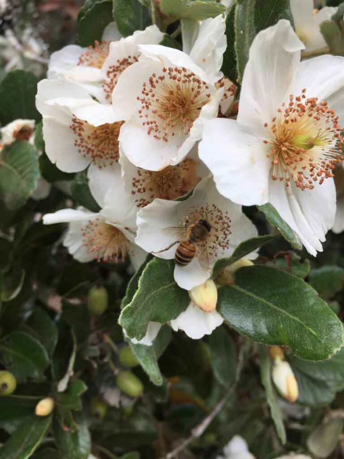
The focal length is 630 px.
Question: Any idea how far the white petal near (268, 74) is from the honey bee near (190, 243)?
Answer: 1.7 in.

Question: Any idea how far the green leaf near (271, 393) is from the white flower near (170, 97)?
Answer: 3.5 in.

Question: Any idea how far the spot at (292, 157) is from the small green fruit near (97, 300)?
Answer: 3.3 in.

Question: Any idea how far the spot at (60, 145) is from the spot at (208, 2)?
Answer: 2.0 in.

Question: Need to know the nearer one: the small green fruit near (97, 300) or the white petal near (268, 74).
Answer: The white petal.

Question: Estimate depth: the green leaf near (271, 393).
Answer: 7.2 in.

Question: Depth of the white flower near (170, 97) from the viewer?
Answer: 6.0 in.

